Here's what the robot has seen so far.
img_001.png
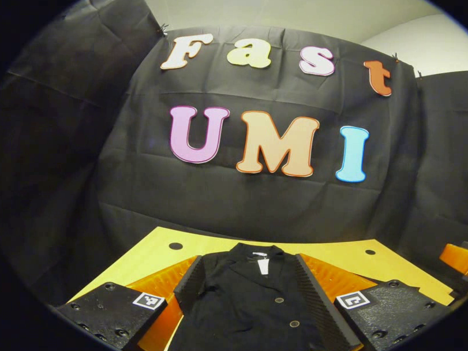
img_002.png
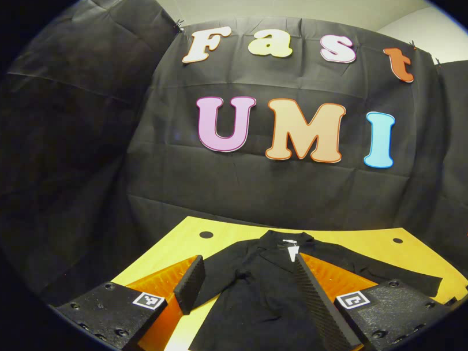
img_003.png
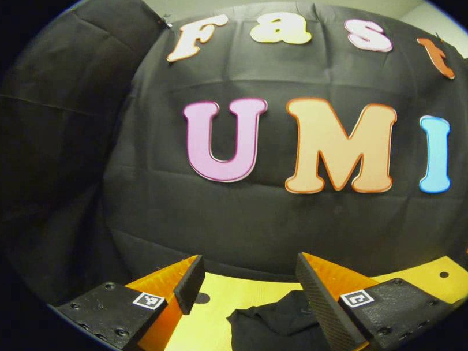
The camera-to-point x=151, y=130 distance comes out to 26.2 inches.
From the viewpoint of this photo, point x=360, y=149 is 15.9 inches away.
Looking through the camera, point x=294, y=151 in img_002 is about 28.6 inches away.
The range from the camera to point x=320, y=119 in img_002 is 26.4 inches.
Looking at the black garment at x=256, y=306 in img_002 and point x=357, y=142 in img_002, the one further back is point x=357, y=142 in img_002.
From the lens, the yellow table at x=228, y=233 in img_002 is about 25.4 inches away.
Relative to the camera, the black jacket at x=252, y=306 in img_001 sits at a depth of 12.6 inches.
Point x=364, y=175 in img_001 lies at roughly 25.2 inches from the camera.
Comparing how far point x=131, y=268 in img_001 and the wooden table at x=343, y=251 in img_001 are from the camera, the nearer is point x=131, y=268 in img_001.
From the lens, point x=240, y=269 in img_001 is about 19.3 inches away.
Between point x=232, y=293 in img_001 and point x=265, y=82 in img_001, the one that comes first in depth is point x=232, y=293 in img_001.
